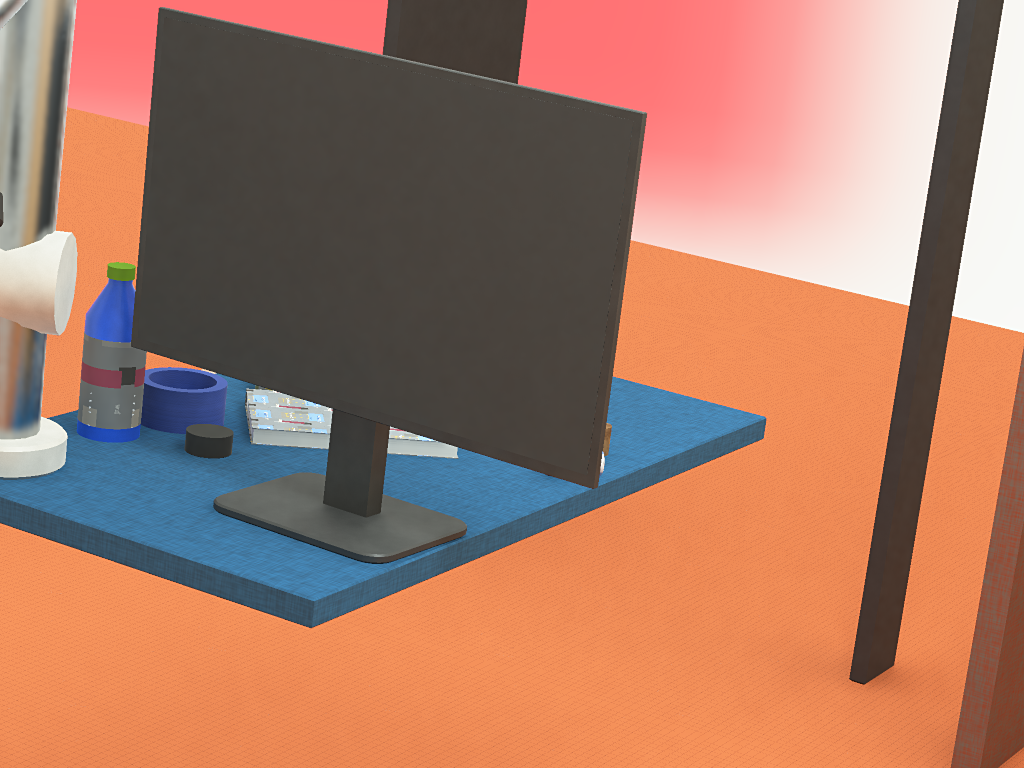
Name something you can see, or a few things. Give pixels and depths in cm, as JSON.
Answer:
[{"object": "monitor", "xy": [384, 262], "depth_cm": 258.1}]

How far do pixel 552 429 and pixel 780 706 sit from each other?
197.2cm

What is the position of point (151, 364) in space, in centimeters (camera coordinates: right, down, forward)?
(-81.4, -4.4, 594.6)

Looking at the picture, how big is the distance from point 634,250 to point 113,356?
198.63 inches

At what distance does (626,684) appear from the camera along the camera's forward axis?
438.1cm

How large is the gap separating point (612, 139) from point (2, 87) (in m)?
0.632

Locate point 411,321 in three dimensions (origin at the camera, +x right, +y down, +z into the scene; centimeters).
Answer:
(-9.8, -6.1, 257.4)

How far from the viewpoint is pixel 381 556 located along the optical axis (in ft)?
8.373

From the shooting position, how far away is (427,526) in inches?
104.41

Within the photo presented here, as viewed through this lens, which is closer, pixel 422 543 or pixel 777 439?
pixel 422 543

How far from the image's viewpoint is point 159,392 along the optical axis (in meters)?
2.885

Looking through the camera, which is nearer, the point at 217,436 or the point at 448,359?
the point at 448,359

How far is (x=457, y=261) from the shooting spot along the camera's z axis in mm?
2532

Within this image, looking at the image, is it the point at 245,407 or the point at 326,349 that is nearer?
the point at 326,349

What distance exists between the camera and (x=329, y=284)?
8.605 ft

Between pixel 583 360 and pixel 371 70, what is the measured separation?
1.174 feet

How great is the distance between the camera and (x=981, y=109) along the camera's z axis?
4335 millimetres

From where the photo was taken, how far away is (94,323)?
110.43 inches
